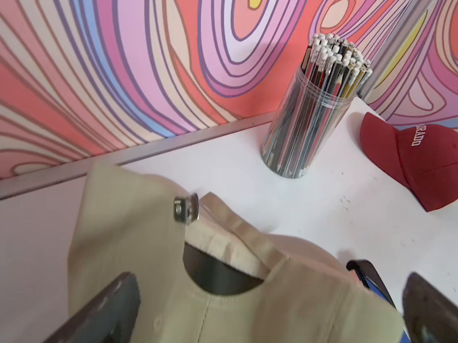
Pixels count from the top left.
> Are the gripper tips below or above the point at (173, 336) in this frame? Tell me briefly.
The gripper tips appear above the point at (173, 336) in the frame.
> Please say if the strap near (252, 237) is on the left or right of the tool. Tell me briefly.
Left, as far as I can tell.
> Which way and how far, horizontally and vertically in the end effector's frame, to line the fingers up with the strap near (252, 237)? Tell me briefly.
Shift 12 mm left and 107 mm down.
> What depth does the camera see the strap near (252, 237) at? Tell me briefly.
About 254 mm.
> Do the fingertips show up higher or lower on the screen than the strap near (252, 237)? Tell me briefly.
In the image, the fingertips appear lower than the strap near (252, 237).
